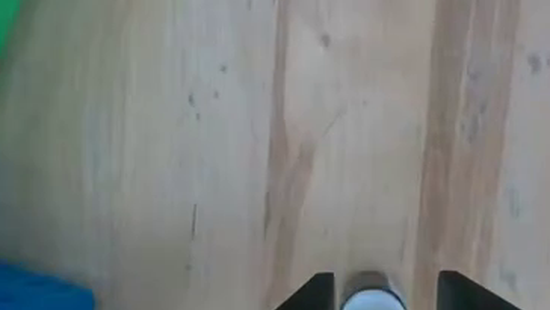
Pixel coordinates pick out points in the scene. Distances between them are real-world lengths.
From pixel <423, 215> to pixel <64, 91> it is 12 centimetres.
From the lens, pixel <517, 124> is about 14 centimetres away.
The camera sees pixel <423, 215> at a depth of 14 centimetres.
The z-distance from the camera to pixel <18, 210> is 17 centimetres.
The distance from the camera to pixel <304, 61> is 15 centimetres.
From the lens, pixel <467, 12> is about 14 centimetres away.
